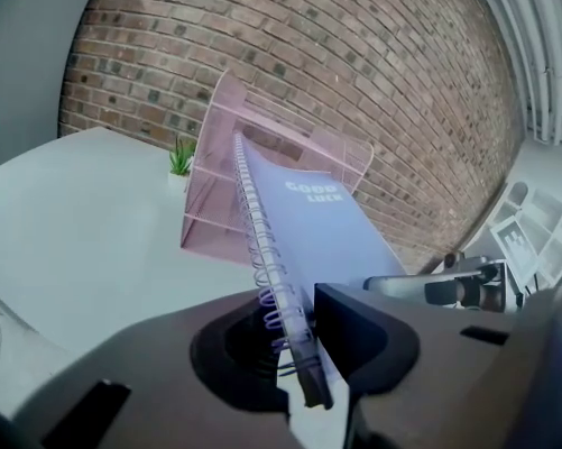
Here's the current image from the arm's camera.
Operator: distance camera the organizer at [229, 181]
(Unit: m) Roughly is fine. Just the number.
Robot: 0.22
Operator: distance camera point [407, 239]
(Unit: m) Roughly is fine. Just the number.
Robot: 1.08
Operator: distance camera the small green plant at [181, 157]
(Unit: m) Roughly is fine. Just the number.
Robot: 0.35
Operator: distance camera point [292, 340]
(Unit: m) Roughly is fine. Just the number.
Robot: 0.07
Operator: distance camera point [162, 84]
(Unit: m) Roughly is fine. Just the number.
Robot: 0.39
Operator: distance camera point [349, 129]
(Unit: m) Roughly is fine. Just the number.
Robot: 0.56
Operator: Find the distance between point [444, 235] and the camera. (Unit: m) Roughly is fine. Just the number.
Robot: 1.19
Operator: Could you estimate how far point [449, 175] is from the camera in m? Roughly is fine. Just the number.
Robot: 0.77
